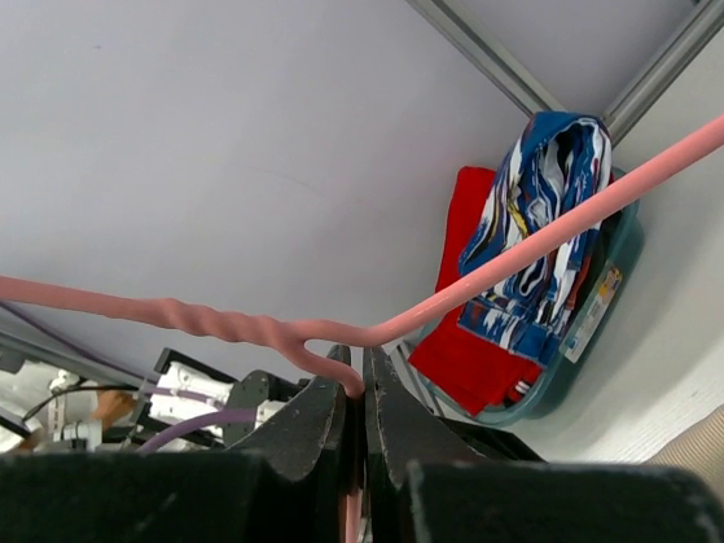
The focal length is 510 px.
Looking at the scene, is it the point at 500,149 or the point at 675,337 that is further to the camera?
the point at 500,149

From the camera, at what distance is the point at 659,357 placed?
0.56m

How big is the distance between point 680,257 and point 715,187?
97 mm

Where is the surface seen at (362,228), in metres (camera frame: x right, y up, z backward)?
(0.000, 0.068, -0.815)

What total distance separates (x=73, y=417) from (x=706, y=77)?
42.77 inches

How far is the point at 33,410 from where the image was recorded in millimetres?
798

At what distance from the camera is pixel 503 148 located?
796mm

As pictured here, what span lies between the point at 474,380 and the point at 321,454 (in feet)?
1.97

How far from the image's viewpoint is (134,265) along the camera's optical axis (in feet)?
2.50

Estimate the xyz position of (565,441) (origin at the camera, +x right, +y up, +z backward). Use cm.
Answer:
(24.4, -20.4, -59.8)

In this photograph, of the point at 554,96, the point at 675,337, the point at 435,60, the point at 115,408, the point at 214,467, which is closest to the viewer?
the point at 214,467

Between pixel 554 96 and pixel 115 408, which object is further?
pixel 115 408

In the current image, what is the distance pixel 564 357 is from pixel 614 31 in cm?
50.3

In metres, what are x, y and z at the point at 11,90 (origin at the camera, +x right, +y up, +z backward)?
(-0.427, 0.221, -0.624)

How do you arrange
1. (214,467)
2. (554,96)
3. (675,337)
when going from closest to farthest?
(214,467)
(675,337)
(554,96)

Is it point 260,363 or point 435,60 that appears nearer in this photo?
point 435,60

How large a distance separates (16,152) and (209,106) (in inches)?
9.89

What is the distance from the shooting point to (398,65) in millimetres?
700

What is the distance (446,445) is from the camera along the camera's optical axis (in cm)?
7.6

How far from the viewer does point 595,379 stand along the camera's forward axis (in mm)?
606

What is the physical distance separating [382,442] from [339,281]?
0.78m

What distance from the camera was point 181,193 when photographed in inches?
28.68

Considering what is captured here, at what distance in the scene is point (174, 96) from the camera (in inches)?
26.21
